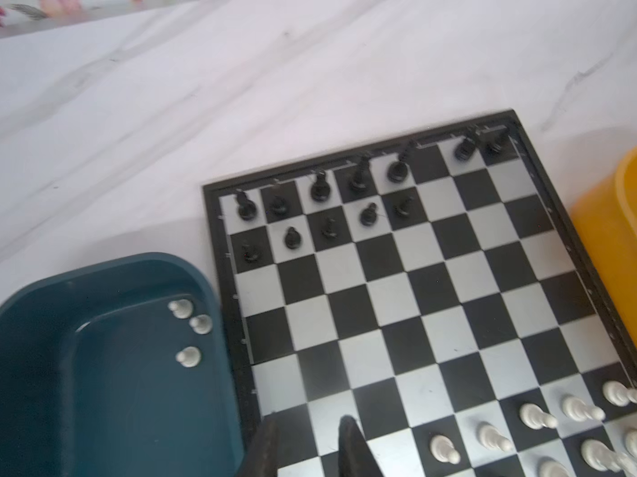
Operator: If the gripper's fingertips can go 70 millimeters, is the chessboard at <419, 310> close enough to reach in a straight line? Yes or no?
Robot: No
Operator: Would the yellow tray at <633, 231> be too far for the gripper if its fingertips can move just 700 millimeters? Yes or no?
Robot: No
